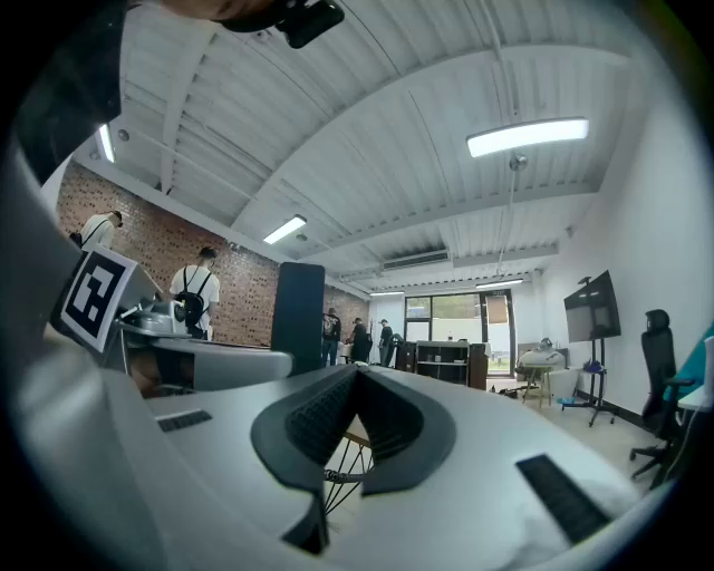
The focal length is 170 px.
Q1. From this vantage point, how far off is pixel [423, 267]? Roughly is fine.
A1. ~337 centimetres.

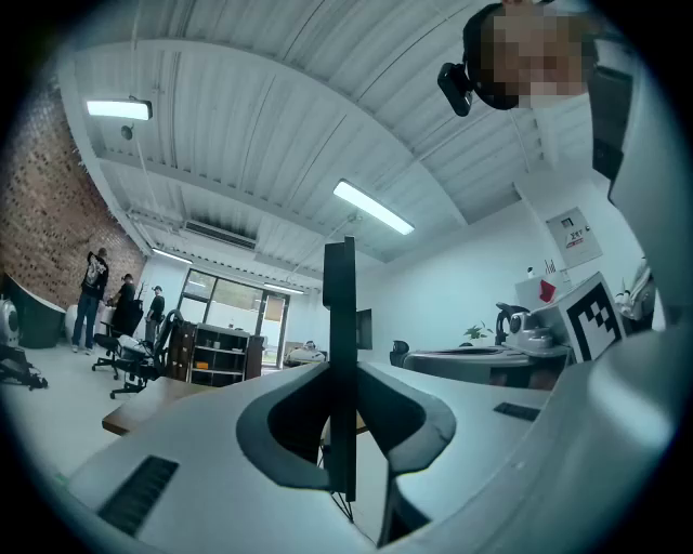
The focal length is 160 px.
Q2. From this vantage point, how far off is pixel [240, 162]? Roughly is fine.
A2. ~161 centimetres.

